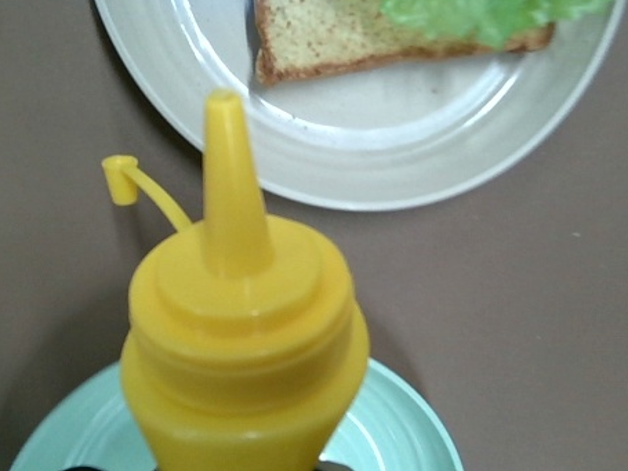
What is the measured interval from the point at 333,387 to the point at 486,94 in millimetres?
165

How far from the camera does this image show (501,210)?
0.789 ft

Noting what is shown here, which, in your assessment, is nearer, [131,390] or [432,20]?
[131,390]

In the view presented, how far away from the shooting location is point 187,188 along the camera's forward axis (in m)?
0.215

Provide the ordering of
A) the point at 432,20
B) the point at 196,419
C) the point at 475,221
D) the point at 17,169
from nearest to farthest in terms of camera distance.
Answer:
the point at 196,419 → the point at 432,20 → the point at 17,169 → the point at 475,221

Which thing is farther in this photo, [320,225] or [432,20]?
[320,225]

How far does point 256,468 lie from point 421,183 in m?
0.142

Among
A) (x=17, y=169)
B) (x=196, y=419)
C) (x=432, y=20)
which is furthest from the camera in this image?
(x=17, y=169)

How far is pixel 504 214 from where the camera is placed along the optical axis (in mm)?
241

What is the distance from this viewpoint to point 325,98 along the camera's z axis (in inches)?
8.46

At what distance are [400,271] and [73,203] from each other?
0.139 m

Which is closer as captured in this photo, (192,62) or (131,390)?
(131,390)

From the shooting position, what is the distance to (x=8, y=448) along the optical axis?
220mm

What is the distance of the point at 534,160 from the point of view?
239 mm

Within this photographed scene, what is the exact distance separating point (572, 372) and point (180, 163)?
0.690 feet

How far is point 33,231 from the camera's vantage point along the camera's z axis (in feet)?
0.683

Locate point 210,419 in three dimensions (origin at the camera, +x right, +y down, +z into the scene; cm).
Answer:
(-1.8, 3.2, 9.3)

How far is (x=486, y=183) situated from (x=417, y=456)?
127 millimetres

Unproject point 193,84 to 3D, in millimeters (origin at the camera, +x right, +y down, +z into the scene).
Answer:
(-44, -55, 197)

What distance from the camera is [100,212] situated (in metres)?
0.211

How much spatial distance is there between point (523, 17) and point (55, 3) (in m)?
0.172

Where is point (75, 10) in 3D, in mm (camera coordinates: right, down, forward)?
(-89, -84, 198)

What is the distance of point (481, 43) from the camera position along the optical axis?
18.8 cm
